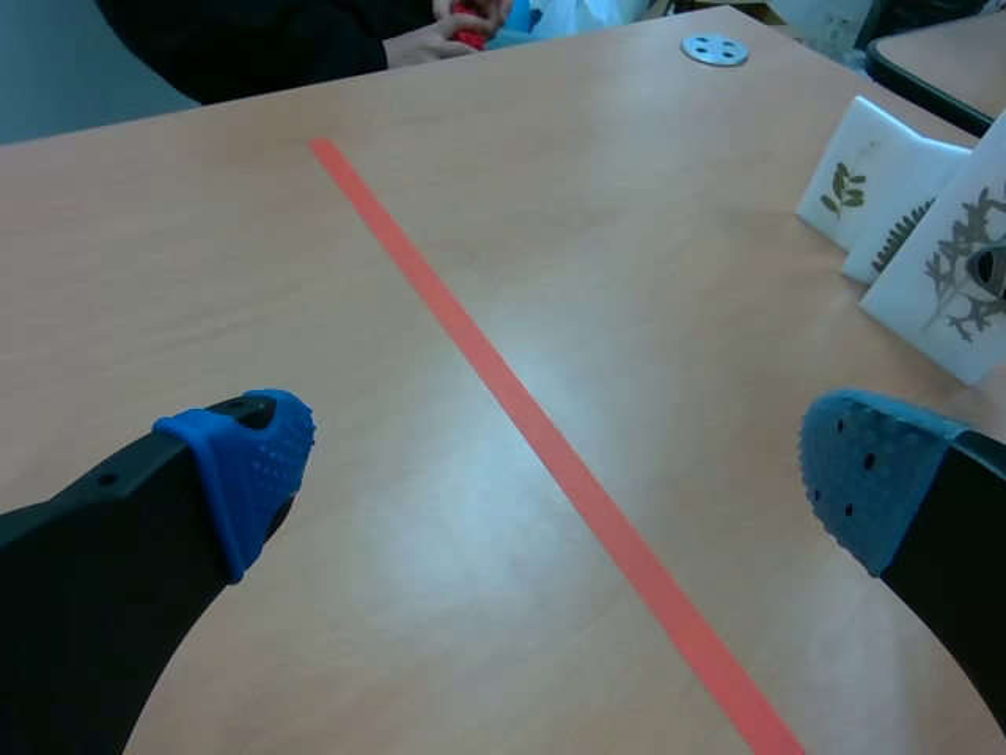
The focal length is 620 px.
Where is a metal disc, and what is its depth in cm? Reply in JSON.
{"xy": [708, 47], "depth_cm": 61.7}
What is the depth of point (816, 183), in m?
0.46
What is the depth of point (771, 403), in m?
0.36
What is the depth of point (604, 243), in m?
0.43
